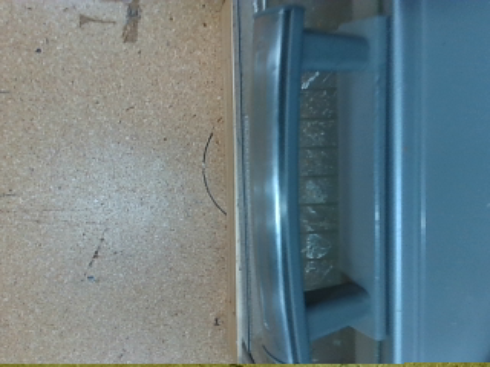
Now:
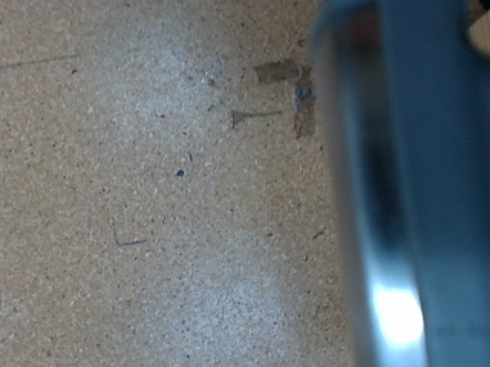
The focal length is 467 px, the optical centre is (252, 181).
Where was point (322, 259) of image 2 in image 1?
[130, 124]
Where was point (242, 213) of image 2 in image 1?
[79, 85]
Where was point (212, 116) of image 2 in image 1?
[65, 16]
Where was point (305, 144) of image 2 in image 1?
[129, 47]
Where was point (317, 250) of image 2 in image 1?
[128, 117]
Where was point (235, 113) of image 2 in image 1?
[82, 17]
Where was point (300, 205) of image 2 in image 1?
[120, 87]
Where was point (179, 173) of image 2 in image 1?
[38, 51]
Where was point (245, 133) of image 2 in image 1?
[88, 32]
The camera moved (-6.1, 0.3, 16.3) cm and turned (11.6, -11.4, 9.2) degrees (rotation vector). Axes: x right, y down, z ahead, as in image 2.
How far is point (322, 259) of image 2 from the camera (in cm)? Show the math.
Same point in image 1: (130, 124)
Lens distortion: small
Corrected for the turn = (130, 124) rotated by (-11.6, 11.4, -9.2) degrees = (226, 231)
Parallax in x = 226 - 322 = -96 px
Pixels from centre = 226 - 252 = -26 px
Depth = (focal length * move right - pixels from centre * move ahead) / parallax = (467 * (-6.1) - (-26) * 16.3) / (-96) = (-2848.7 - (-423.8)) / (-96) = -2424.9 / (-96) = 25.3 cm
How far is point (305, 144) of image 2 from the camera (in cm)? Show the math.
Same point in image 1: (129, 47)
Lens distortion: small
Corrected for the turn = (129, 47) rotated by (-11.6, 11.4, -9.2) degrees = (216, 160)
Parallax in x = 216 - 305 = -89 px
Pixels from centre = 216 - 252 = -36 px
Depth = (focal length * move right - pixels from centre * move ahead) / parallax = (467 * (-6.1) - (-36) * 16.3) / (-89) = (-2848.7 - (-586.8)) / (-89) = -2261.9 / (-89) = 25.4 cm
